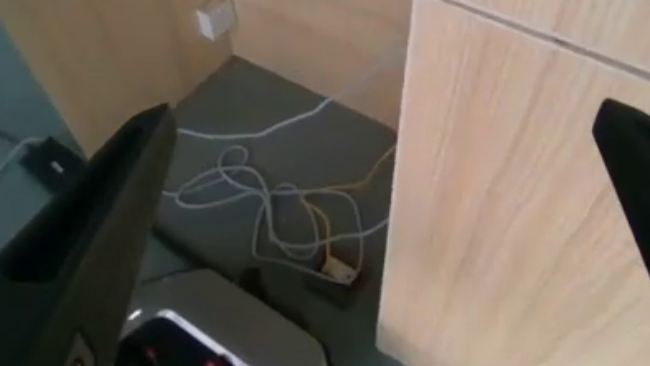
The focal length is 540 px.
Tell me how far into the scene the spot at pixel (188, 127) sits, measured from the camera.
around 1.38 meters
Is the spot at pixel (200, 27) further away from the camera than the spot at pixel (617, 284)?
yes
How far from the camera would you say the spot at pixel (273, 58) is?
around 1.41 meters
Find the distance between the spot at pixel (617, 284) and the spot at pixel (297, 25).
around 0.96 meters
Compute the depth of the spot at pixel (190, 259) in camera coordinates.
around 1.22 meters
